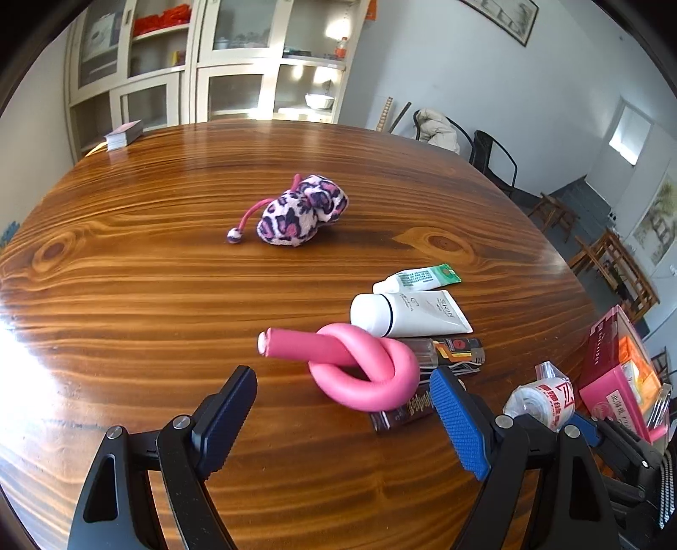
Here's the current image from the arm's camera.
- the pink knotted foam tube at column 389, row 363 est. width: 0.040 m
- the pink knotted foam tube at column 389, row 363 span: 0.083 m
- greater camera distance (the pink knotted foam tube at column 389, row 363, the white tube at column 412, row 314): The white tube
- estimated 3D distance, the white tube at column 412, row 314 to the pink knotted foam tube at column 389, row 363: 0.047 m
